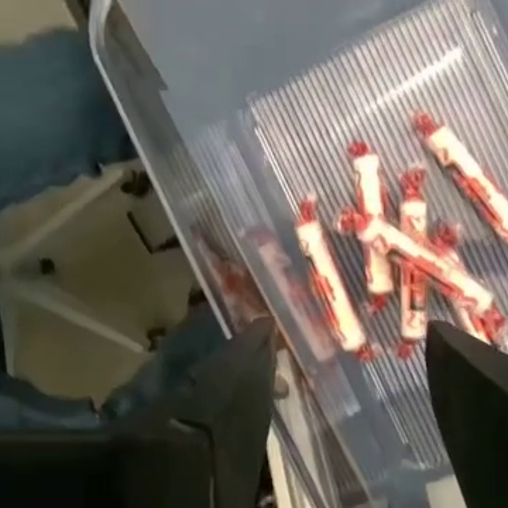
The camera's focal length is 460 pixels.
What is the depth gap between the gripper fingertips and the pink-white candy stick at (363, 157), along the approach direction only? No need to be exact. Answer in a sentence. The gripper's remaining advance to be level with the pink-white candy stick at (363, 157) is 0.12 meters.
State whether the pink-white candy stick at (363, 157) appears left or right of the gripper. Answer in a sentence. For alignment with the pink-white candy stick at (363, 157), the direction of travel is right.
